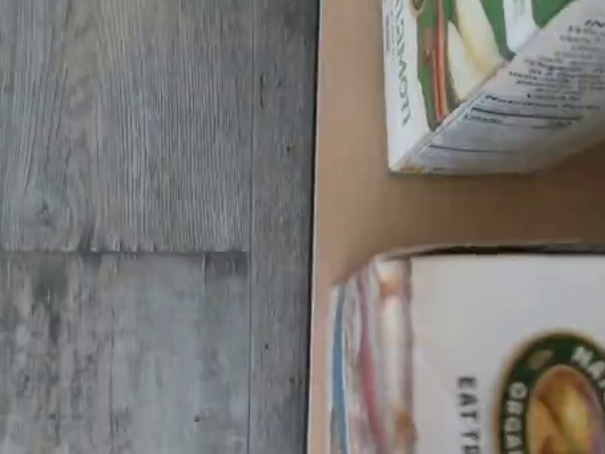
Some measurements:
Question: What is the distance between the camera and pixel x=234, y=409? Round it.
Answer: 0.39 m

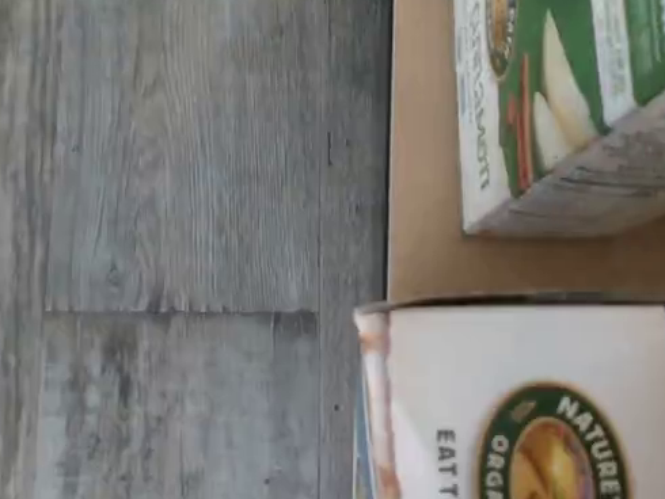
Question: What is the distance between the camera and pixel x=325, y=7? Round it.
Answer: 0.43 m

